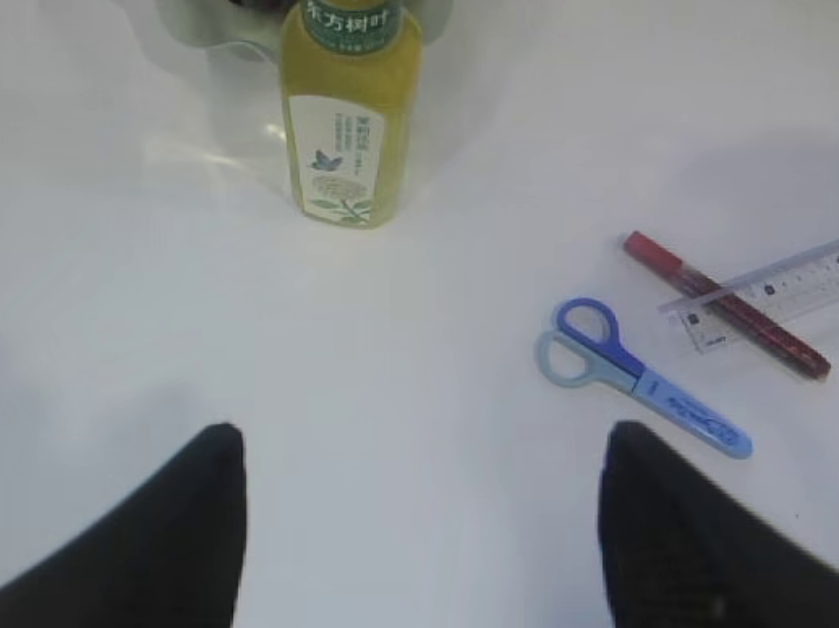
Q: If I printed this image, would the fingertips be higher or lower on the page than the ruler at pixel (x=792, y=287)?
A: lower
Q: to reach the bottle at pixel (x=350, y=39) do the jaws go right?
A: no
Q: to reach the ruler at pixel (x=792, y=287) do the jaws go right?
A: yes
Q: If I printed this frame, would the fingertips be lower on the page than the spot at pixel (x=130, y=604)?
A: no
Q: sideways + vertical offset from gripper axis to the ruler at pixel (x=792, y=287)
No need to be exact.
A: 21 centimeters to the right; 10 centimeters down
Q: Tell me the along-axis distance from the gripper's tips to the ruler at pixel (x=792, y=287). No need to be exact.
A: 32 centimeters
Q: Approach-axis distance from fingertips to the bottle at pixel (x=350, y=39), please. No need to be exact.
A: 23 centimeters
